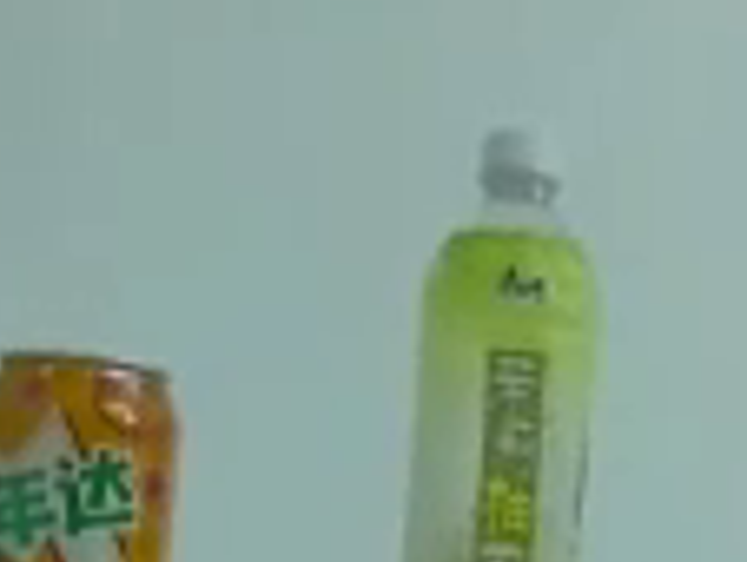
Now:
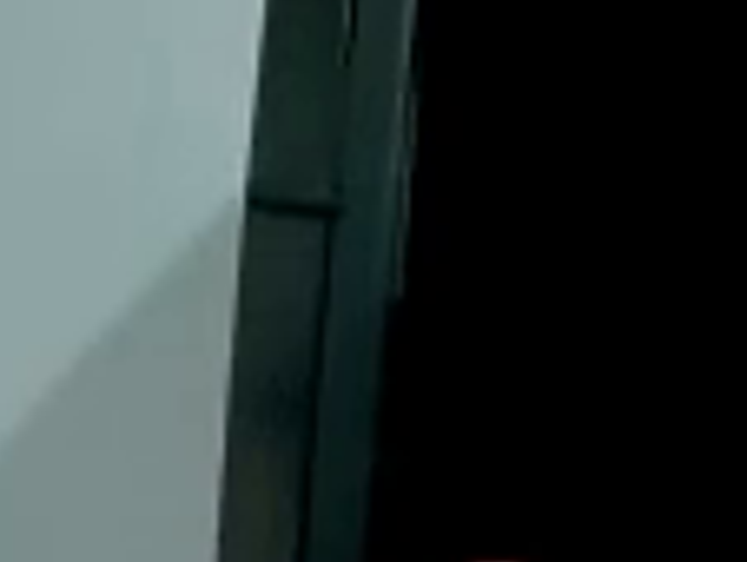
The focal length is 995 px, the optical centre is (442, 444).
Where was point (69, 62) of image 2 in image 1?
out of view
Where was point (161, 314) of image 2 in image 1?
out of view
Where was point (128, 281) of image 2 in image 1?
out of view
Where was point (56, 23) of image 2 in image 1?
out of view
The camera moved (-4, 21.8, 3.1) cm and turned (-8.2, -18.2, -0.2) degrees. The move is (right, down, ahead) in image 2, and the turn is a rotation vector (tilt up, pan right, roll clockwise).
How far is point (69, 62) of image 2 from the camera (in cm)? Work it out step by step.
In image 1: out of view, so can't triangulate
Depth ≈ 57.2 cm
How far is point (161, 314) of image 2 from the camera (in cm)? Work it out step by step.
In image 1: out of view, so can't triangulate
Depth ≈ 60.2 cm
